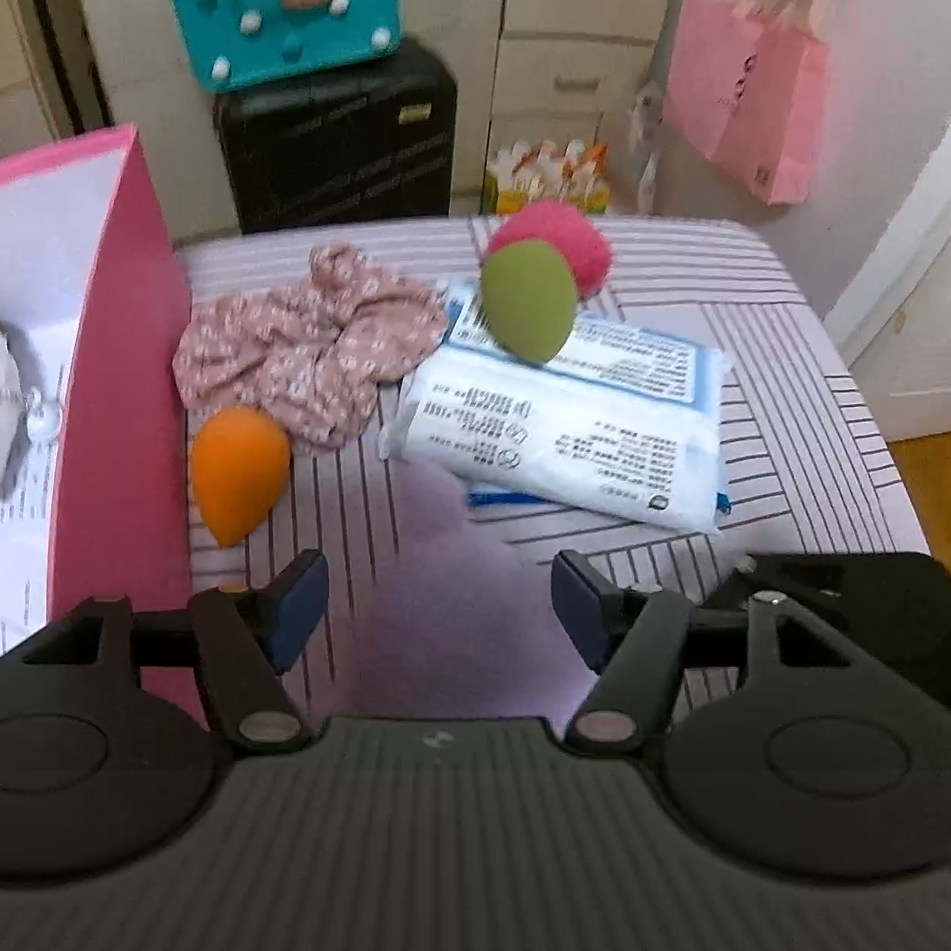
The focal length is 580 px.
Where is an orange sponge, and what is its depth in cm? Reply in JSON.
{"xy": [239, 483], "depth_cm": 20.7}
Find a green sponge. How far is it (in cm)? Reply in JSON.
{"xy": [529, 300], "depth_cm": 22.5}
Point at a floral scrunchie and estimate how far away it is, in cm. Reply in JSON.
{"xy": [312, 345], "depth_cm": 23.8}
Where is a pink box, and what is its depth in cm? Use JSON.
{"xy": [119, 383], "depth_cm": 16.6}
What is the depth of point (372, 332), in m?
0.23
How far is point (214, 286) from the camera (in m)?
0.29
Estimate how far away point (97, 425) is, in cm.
14.4
